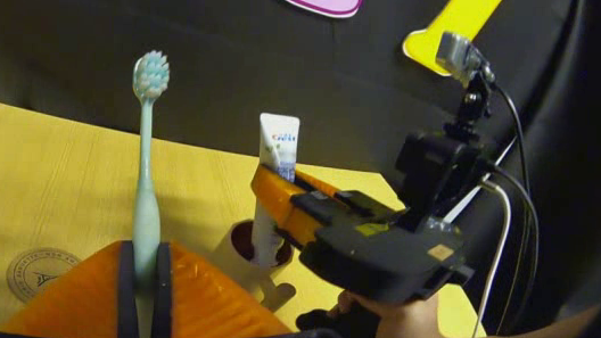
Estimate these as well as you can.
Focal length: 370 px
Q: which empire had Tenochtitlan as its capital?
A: Tenochtitlan was the capital of the Aztec Empire.
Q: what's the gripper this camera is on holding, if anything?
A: a light teal toothbrush
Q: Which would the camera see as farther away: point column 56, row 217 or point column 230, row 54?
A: point column 230, row 54
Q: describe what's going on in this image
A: An orange-fingered gripper holds a toothbrush upright in the foreground while a second gripper holds a toothpaste tube at a mug on a yellow wood-look table.
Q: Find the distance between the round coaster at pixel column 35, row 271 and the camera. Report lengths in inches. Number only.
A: 11.8
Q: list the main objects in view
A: toothbrush, toothpaste tube, mug, round coaster, two grippers, cables
